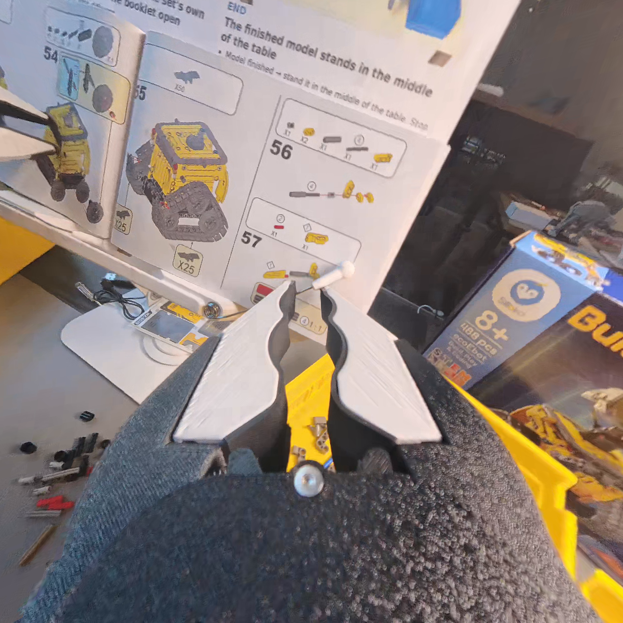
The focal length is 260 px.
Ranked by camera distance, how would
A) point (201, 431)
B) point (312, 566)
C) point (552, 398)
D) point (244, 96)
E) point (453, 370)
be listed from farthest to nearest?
point (453, 370) > point (552, 398) > point (244, 96) > point (201, 431) > point (312, 566)

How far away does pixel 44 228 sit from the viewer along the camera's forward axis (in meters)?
0.186

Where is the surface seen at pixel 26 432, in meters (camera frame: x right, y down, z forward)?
(-0.257, 0.109, 0.236)

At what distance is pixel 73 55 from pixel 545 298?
37.0 cm

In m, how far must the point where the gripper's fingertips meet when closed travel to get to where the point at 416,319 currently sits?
1.574

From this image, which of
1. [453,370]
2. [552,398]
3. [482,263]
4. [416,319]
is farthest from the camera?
[482,263]

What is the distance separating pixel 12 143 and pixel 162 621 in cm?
25.9

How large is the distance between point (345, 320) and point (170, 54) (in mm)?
186

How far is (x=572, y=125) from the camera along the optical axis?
116.6cm

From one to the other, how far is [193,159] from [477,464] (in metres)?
0.198

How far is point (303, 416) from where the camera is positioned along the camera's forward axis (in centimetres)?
29.4

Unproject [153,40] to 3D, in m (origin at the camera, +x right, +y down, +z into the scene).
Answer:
(-0.092, -0.158, 0.152)

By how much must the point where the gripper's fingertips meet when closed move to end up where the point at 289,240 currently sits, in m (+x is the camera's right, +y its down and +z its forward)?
(-0.014, -0.029, 0.007)

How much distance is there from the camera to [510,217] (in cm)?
124.1

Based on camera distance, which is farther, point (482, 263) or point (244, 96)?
point (482, 263)

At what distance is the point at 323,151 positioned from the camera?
14.6 cm

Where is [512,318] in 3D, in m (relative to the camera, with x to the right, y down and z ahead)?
(0.180, 0.007, 0.234)

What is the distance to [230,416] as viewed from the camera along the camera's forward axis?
6.8 cm

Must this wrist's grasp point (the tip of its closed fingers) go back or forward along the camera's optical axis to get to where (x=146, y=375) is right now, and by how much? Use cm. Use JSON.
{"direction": "forward", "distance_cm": 13.9}

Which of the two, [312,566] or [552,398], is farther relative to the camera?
[552,398]

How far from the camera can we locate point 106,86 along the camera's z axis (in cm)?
16.0

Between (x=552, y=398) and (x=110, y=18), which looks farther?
(x=552, y=398)

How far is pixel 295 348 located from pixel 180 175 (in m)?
0.254

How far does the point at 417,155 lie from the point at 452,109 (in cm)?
2.5

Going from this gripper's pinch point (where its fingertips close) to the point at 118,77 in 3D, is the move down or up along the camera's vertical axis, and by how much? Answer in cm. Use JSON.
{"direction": "up", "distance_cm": 12.7}

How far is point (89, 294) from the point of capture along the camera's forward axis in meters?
0.345

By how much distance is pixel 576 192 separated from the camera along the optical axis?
1.235 m
